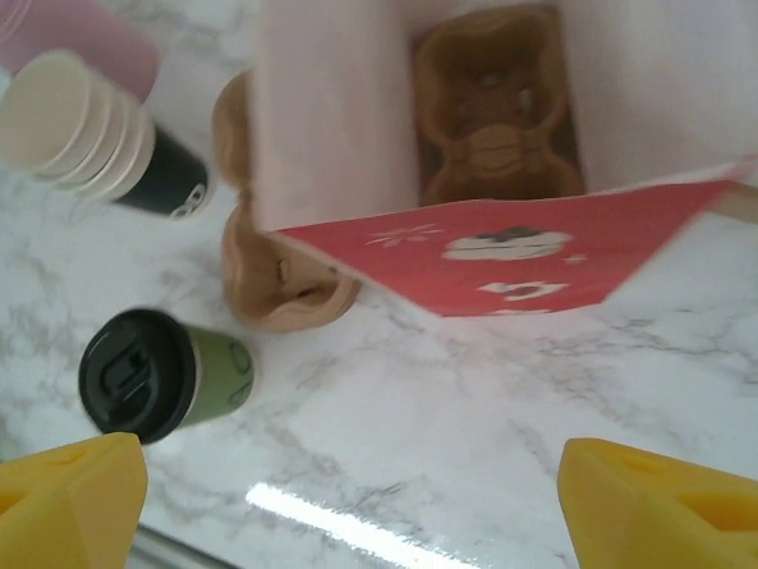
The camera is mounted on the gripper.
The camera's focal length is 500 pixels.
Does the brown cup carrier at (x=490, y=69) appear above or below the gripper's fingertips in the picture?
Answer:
Above
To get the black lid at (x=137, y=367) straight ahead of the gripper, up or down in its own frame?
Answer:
Down
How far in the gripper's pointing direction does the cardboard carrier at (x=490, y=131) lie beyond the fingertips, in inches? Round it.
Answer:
Approximately 11 in
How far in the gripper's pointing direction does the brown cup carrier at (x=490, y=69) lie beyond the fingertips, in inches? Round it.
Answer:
Approximately 13 in
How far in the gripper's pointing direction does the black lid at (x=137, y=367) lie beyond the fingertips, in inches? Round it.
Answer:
Approximately 7 in
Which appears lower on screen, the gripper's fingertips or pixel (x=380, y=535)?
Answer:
Pixel (x=380, y=535)
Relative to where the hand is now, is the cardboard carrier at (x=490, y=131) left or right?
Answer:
Right
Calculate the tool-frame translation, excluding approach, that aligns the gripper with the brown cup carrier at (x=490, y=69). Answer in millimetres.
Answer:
Right: 104 mm and up: 49 mm
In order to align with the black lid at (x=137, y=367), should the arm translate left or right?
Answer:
Left
